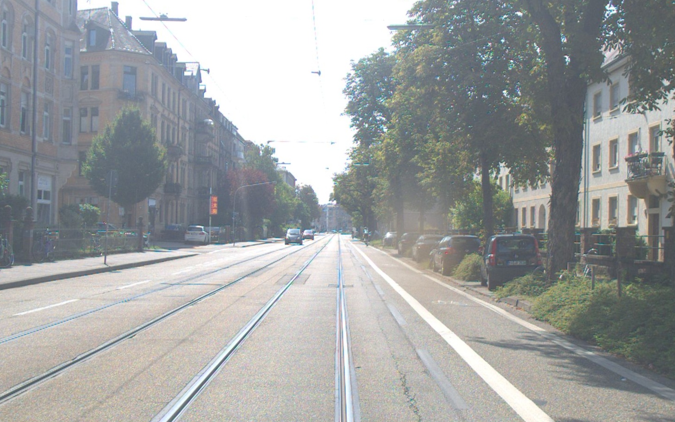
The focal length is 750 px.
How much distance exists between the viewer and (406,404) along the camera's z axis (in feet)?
22.2

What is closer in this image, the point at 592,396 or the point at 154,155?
the point at 592,396

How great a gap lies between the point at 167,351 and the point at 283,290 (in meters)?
9.50

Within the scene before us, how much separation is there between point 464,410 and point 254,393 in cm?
204

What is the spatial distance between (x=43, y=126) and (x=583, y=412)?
41.1 metres

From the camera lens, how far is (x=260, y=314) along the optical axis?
44.9ft

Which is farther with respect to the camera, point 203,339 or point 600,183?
point 600,183

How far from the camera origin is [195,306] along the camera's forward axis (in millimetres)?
14659

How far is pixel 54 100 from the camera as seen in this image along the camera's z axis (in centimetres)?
4422

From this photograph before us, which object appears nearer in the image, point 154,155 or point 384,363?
point 384,363

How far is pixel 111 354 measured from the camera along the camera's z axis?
9.16 metres

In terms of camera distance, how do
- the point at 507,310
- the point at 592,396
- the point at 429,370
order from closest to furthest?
1. the point at 592,396
2. the point at 429,370
3. the point at 507,310

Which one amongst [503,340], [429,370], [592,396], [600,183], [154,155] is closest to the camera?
[592,396]

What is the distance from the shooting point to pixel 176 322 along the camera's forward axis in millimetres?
12090

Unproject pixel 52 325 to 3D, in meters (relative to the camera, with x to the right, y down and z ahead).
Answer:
(-4.51, 1.72, 11.83)

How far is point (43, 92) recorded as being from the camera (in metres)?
42.5

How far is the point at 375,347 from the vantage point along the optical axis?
10.1 metres

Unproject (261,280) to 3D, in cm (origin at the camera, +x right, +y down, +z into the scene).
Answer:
(-226, 194, 2212)

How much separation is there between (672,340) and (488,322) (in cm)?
435

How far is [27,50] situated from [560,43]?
3382 centimetres

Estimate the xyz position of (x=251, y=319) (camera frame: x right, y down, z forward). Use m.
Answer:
(-1.49, 1.79, 12.95)

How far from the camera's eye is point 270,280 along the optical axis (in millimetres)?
22184

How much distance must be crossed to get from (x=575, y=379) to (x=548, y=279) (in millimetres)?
8782
